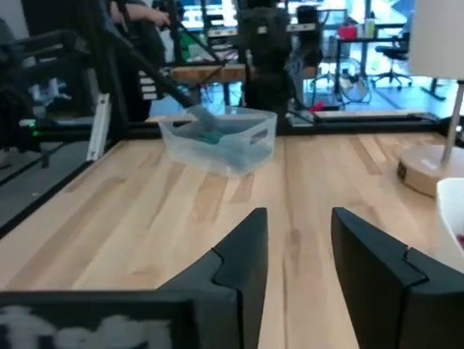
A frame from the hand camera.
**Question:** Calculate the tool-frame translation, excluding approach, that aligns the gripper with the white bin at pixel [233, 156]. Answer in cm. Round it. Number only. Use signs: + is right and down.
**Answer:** [-8, 11]

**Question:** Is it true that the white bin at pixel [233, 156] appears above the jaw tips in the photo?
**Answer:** yes

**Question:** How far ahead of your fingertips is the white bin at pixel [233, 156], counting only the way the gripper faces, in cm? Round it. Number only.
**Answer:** 42

